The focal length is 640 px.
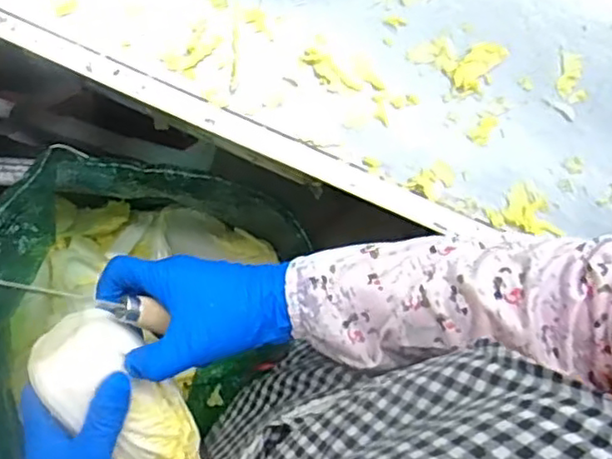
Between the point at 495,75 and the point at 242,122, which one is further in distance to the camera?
the point at 495,75

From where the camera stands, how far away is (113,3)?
49.6 cm

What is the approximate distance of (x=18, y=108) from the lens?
77.8cm

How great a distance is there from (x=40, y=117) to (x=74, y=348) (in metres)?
0.480

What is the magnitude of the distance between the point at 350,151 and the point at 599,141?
20.2 centimetres

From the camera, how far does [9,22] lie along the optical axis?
1.477 feet

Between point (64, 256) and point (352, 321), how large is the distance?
49.4 centimetres

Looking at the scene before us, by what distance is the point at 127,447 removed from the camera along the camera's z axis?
430 millimetres

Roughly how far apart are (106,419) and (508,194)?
0.340m

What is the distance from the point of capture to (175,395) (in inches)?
17.68

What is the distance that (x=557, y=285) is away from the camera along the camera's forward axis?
0.372 m

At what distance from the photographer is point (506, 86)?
1.801 ft

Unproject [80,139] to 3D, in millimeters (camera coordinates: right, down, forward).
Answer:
(-301, -119, 810)

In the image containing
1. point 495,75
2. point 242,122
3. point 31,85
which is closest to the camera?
point 242,122

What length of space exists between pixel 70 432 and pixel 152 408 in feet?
0.179

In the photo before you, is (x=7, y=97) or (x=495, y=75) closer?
(x=495, y=75)

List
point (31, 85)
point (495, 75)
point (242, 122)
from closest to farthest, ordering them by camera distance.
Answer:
point (242, 122)
point (495, 75)
point (31, 85)

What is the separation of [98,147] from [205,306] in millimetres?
478

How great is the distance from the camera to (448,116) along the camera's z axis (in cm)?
53.9

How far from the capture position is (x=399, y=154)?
1.708 ft

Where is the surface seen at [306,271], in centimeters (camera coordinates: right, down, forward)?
(-0.3, 2.4, 42.4)

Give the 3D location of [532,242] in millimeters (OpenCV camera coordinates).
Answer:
(125, 4, 401)
